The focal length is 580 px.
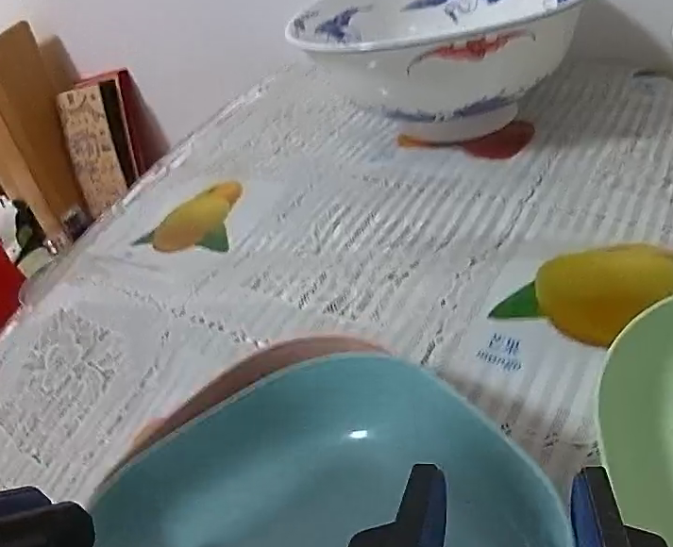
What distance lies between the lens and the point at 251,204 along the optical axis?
34.0 cm

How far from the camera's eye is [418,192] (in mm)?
297

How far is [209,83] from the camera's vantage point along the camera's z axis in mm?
622

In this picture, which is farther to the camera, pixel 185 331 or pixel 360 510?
pixel 185 331

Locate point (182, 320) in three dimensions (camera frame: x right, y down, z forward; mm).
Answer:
(-77, 21, 280)

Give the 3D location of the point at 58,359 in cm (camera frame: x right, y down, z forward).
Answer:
(-15.8, 4.2, 29.6)

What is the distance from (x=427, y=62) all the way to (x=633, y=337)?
0.17 metres

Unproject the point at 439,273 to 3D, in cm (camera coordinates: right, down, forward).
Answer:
(4.3, 0.0, 24.1)

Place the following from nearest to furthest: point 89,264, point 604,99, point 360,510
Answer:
point 360,510, point 604,99, point 89,264

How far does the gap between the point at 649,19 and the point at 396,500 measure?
1.137 ft

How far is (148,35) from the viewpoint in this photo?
2.071 feet

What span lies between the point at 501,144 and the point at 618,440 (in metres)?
0.21

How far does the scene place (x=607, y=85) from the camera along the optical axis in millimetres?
340

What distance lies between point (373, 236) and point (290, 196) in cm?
7.3

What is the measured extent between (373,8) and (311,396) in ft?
0.96

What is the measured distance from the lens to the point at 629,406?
0.15 metres

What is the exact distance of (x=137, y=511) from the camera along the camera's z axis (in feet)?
0.59

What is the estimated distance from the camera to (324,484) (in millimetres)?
180

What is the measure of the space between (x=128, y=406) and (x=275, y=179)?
0.535 ft

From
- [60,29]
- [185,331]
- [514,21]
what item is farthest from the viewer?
[60,29]

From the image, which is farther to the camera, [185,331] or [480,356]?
[185,331]

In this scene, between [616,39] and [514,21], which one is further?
[616,39]

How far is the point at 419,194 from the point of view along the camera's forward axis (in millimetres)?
295
